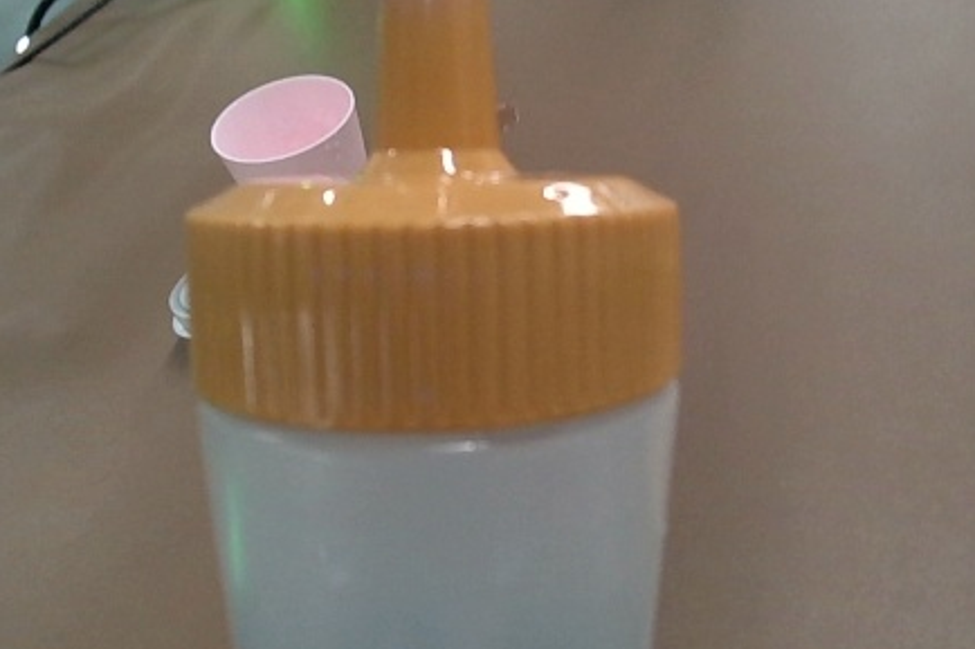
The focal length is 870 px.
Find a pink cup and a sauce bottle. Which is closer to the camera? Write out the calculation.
Pink cup: pixel (288, 129), depth ≈ 46.0 cm
Sauce bottle: pixel (434, 620), depth ≈ 8.0 cm
Compare the depths: 8.0 < 46.0
Closer: sauce bottle
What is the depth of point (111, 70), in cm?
77.9
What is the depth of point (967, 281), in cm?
46.0
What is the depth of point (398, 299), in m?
0.072
